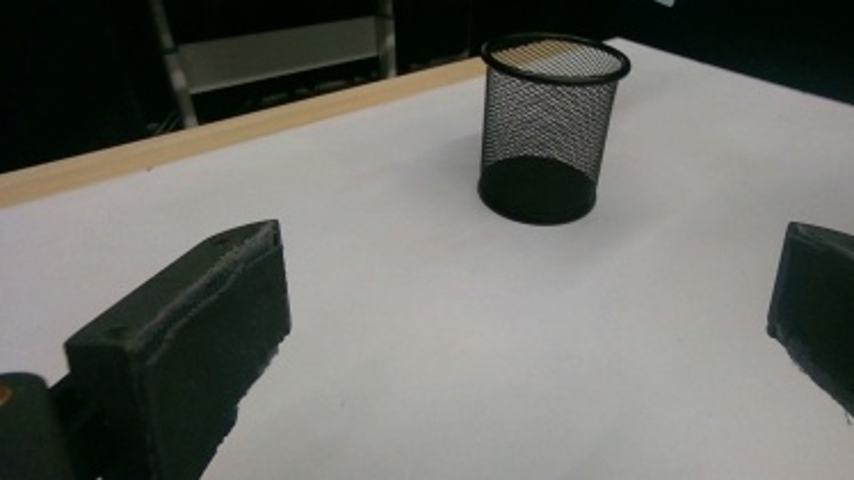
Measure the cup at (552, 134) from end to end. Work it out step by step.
Real size ≈ 12.8 cm
Edges: (550, 225), (556, 35)
Size in pixels = sqrt((556 - 550)^2 + (225 - 35)^2) = 190 px
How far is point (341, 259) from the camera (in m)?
0.283
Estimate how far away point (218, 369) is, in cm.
6.4
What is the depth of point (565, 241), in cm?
30.9
